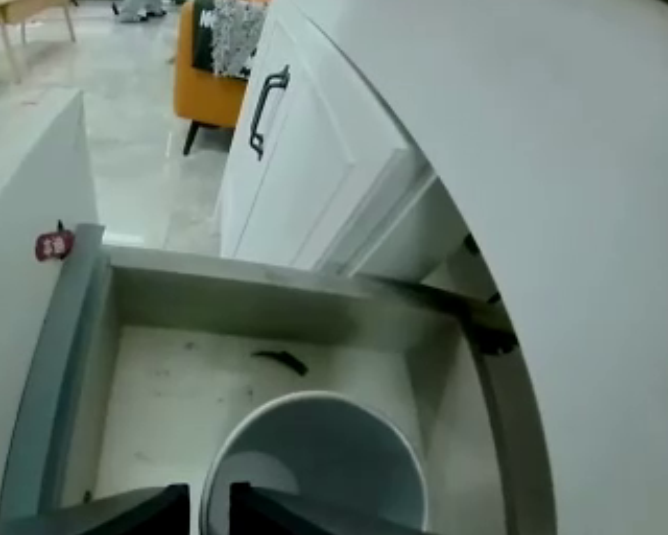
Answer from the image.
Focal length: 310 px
Prompt: Is distance camera to the white cup @ (326, 456) smaller than 0.076 metres?
Response: No

Prompt: Taking depth into account, what's the distance between the small dark scrap @ (278, 356) and the white cup @ (326, 456)? [m]
Response: Around 0.093 metres

Prompt: Compute the depth of the small dark scrap @ (278, 356) in camera coordinates. [m]
Response: Around 0.199 metres

Prompt: Farther one, the spot at pixel (293, 134) or the spot at pixel (426, 184)?
Response: The spot at pixel (293, 134)

Prompt: How far does the drawer @ (151, 393) lie from the point of view of this shot? [m]
Response: Around 0.146 metres

Prompt: Estimate how far from the lens the spot at pixel (272, 458) is. [m]
Response: Around 0.111 metres

